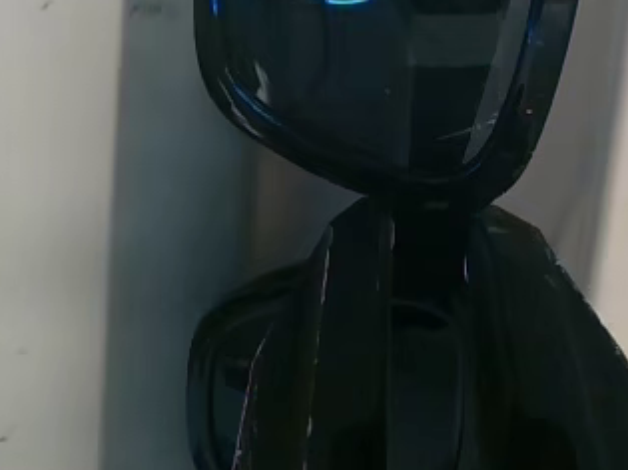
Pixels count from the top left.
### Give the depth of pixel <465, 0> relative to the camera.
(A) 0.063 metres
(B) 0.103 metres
B

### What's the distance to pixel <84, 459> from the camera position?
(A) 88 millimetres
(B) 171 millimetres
B

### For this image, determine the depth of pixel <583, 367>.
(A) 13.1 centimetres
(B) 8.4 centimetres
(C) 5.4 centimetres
B

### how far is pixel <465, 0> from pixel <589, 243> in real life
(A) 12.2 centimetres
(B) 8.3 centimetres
A

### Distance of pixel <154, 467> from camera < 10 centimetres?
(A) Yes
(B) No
B

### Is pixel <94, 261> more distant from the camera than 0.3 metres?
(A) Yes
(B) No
B

